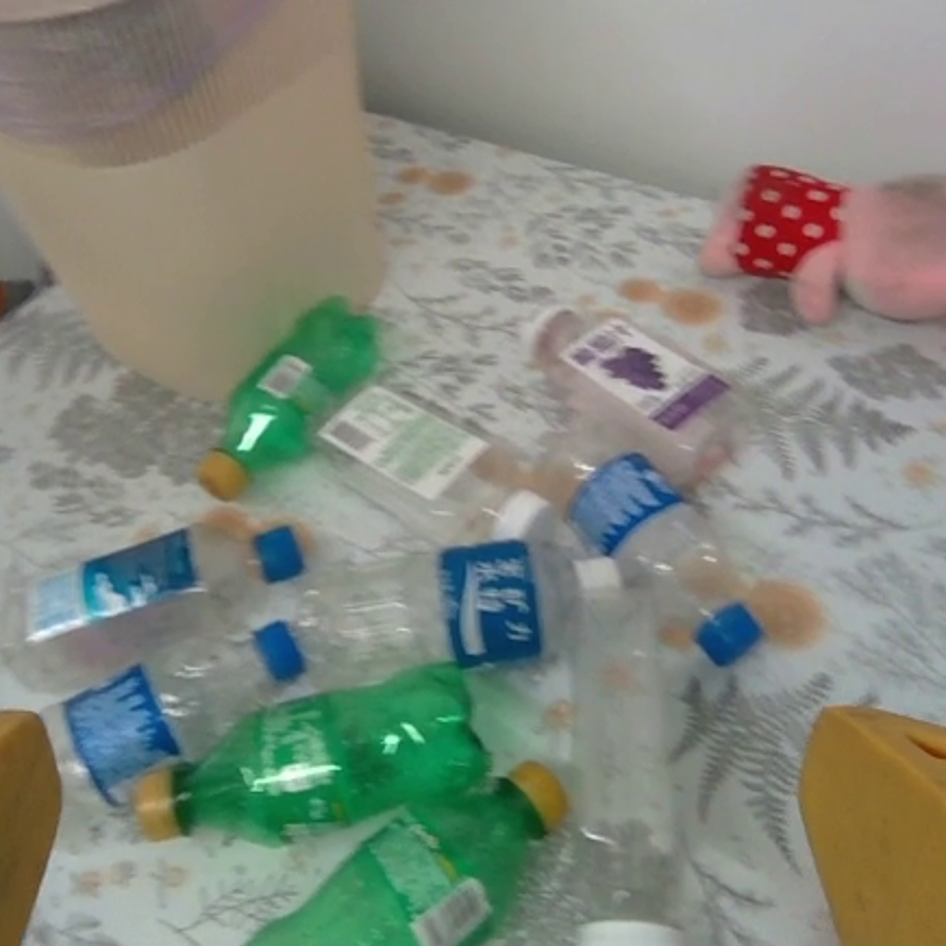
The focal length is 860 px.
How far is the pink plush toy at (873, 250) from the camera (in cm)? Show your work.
Physical span ≈ 8.1 cm
Edge pixels: (870, 310), (877, 186)
Span in the image = √((877 - 870)² + (310 - 186)²) = 124 px
Depth = focal length · physical span / span in the image = 860 · 8.1 / 124 = 56.2 cm
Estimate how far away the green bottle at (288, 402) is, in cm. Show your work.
Physical span ≈ 5.3 cm
Edge pixels: (250, 372), (316, 425)
Span in the image = √((316 - 250)² + (425 - 372)²) = 85 px
Depth = focal length · physical span / span in the image = 860 · 5.3 / 85 = 53.6 cm
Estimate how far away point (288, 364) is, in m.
0.545
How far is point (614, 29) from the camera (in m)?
0.703
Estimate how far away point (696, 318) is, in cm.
61.1
